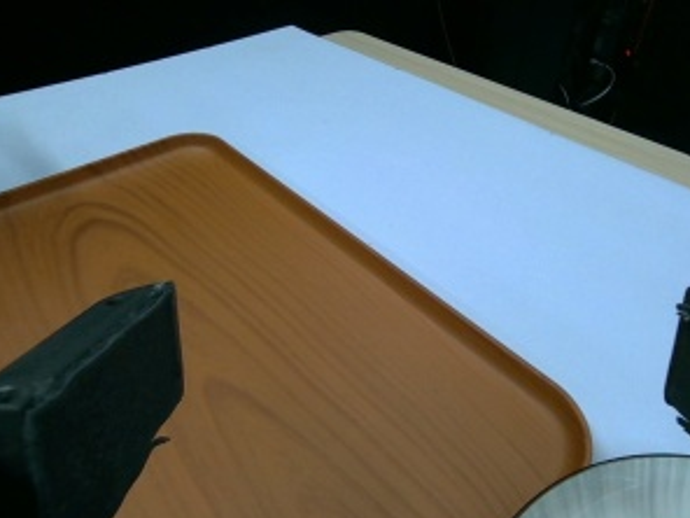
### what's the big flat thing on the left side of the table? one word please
tray

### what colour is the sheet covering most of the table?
it's white with a slight bluish tint.

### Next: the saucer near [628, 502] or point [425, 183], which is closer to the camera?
the saucer near [628, 502]

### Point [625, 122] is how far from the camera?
153.1 cm

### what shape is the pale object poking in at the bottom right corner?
round, with a curved rim

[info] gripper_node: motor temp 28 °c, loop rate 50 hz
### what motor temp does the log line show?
28 °c

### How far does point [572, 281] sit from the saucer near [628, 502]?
14.5 cm

